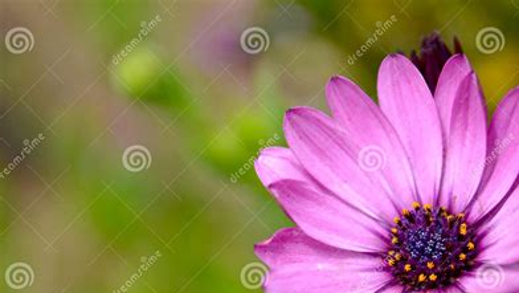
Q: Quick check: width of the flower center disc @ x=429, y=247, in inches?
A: 0.6 in.
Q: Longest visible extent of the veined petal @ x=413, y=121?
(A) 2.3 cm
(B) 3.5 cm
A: A
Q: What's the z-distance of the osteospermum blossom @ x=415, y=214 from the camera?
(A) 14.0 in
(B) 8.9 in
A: B
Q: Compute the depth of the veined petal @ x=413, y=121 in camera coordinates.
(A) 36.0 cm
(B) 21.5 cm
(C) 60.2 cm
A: B
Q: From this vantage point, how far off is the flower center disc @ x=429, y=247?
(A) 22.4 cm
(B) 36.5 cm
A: A
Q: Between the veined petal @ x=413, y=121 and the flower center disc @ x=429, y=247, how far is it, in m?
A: 0.021 m.
